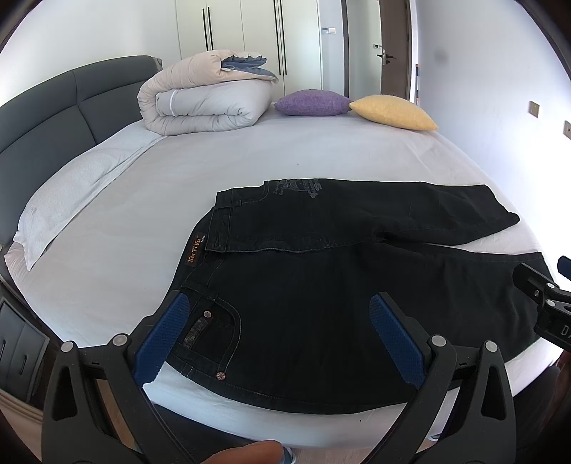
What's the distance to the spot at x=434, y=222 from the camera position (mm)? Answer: about 418 mm
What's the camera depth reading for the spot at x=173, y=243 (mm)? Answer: about 464 mm
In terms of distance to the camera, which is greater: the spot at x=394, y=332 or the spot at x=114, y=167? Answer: the spot at x=114, y=167
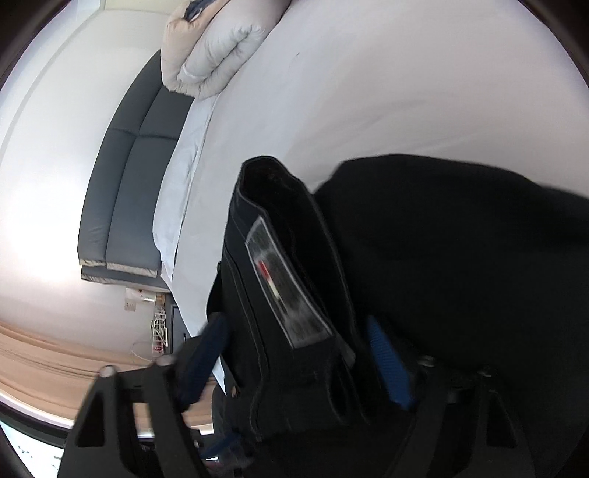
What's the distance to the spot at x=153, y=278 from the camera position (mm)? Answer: about 1255 mm
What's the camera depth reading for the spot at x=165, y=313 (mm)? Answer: about 1330 mm
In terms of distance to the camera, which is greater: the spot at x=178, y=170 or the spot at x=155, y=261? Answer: the spot at x=155, y=261
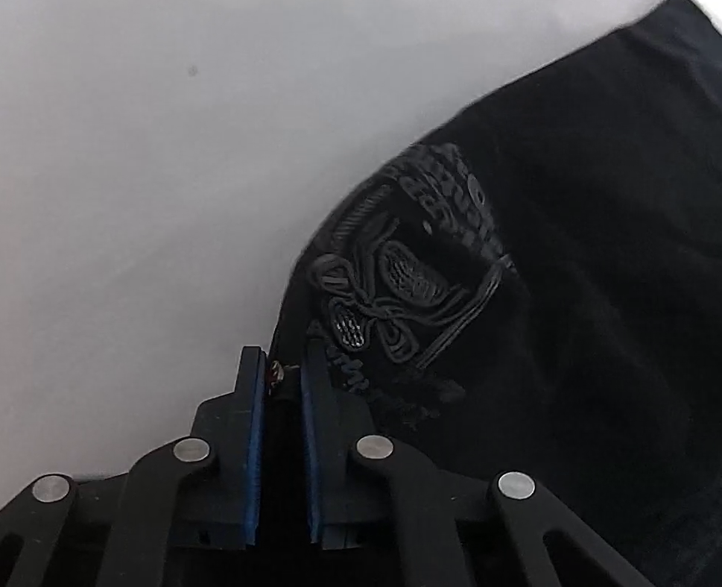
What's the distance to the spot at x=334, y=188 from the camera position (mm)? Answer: about 208 mm
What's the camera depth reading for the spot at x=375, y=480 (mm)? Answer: about 80 mm
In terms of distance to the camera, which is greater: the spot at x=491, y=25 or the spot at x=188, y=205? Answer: the spot at x=491, y=25
